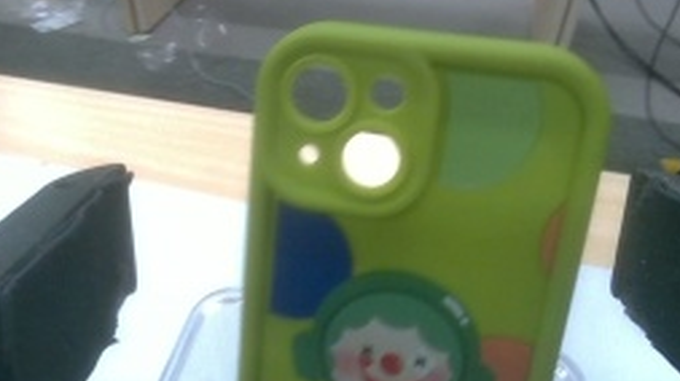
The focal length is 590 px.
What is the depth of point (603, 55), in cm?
177.1
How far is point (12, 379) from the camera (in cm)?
6.4
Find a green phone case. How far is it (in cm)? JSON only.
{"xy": [423, 261], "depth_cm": 13.6}
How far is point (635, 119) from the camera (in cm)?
153.9
